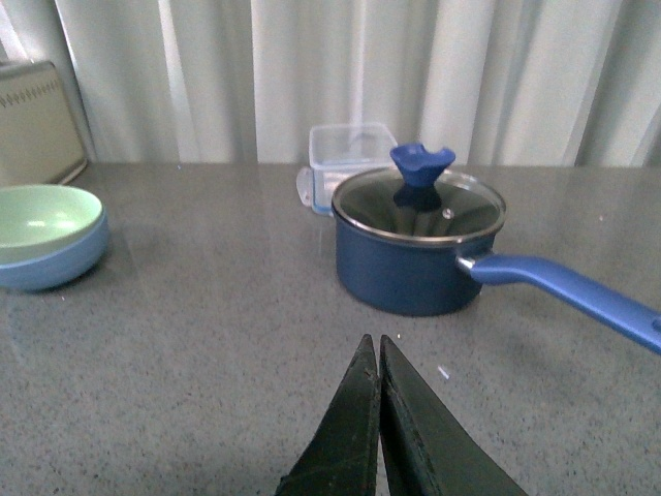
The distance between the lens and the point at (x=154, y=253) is 49.4 centimetres.
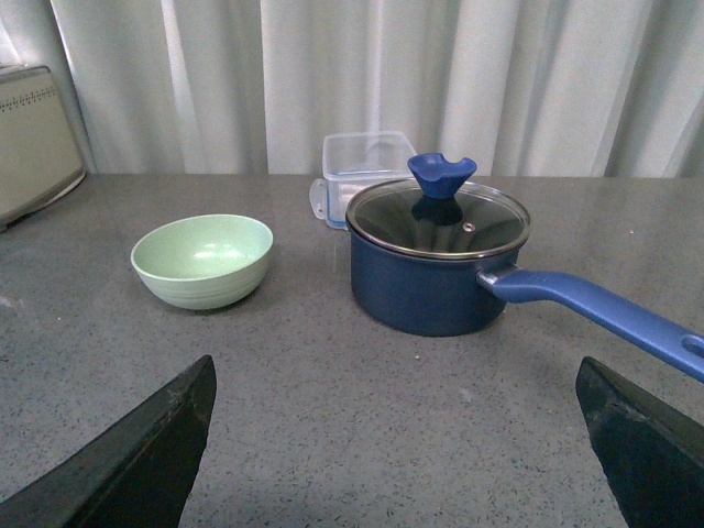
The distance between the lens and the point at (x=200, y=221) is 48.7 centimetres.
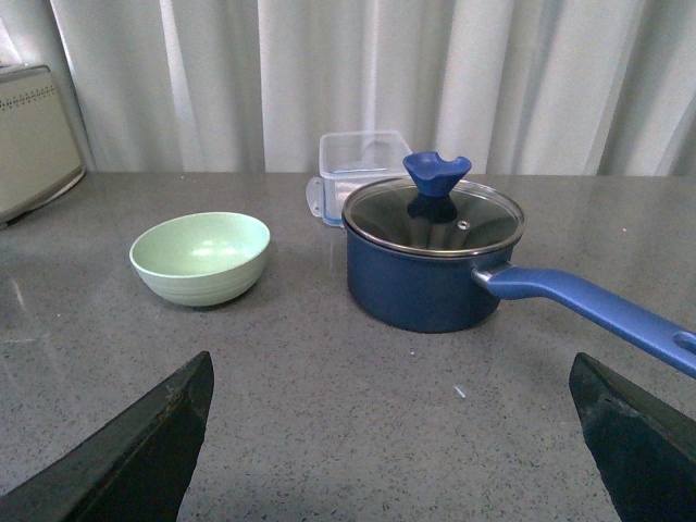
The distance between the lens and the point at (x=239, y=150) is 76.8 centimetres.
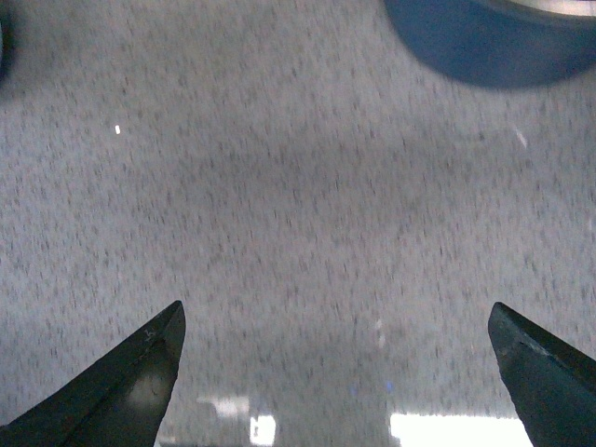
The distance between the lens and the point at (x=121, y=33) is 26.5 centimetres.
